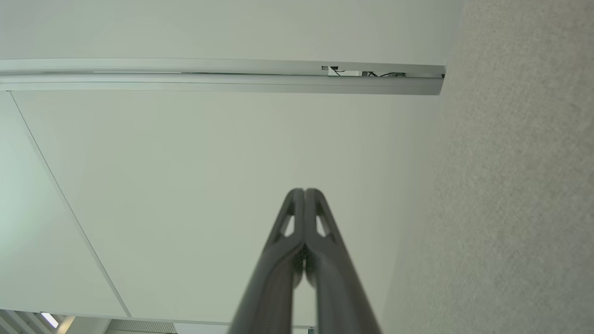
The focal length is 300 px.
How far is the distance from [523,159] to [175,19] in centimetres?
64.2

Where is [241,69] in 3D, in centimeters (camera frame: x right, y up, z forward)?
(-11.9, 20.9, 65.3)

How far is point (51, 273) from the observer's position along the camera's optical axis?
3.428 feet

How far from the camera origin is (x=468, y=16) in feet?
0.967

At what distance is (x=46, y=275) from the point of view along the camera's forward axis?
3.456ft

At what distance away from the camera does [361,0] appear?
0.570 metres

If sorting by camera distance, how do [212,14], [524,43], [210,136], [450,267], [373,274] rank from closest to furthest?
[524,43] → [450,267] → [212,14] → [210,136] → [373,274]

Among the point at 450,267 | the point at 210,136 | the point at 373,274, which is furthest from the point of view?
the point at 373,274

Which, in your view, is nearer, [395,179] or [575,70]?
[575,70]

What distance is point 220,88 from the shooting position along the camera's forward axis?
26.28 inches

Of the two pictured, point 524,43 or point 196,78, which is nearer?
point 524,43

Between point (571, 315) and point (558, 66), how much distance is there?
0.467ft

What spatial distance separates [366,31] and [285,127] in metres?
0.267

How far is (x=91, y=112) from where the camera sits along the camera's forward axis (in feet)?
2.354

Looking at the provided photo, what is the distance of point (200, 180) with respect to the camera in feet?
2.650

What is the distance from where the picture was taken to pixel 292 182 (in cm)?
79.4

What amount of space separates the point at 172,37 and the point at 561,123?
66.6 cm

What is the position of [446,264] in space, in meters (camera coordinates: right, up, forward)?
(0.158, -0.103, 0.307)

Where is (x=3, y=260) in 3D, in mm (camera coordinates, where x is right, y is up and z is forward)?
(-1026, -327, 1025)

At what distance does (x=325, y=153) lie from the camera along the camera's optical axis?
0.745 meters

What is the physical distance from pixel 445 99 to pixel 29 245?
127.1 cm

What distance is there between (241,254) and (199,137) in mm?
411

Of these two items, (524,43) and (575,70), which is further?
(524,43)
